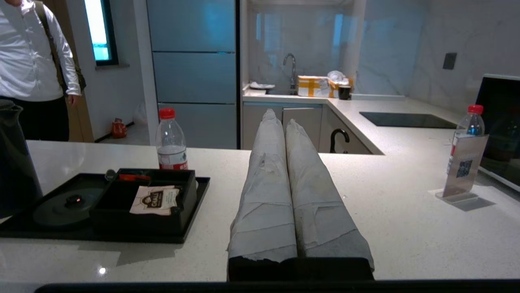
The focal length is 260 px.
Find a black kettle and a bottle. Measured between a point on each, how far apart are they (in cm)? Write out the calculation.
Black kettle: pixel (20, 190), depth ≈ 55.4 cm
Bottle: pixel (170, 141), depth ≈ 56.2 cm
Difference across the image ≈ 33.4 cm
Depth difference = 56.2 - 55.4 = 0.8 cm
Straight-line distance = √(difference across the image² + depth difference²) = √(33.4² + 0.8²) = 33.4 cm
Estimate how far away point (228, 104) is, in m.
2.06
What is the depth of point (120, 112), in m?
4.15
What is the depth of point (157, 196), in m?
0.49
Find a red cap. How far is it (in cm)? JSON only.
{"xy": [475, 109], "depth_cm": 70.0}
